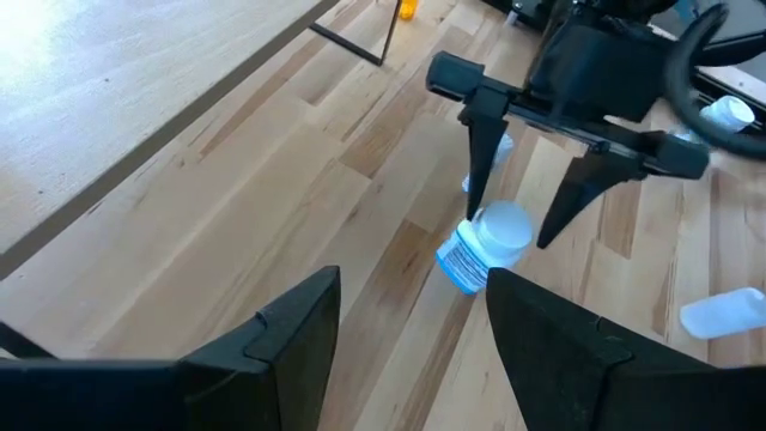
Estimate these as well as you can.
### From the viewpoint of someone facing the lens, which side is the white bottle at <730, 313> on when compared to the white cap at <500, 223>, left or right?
Left

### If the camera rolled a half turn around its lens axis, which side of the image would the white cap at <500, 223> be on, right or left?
Left

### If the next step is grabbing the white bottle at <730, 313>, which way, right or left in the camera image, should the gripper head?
Right

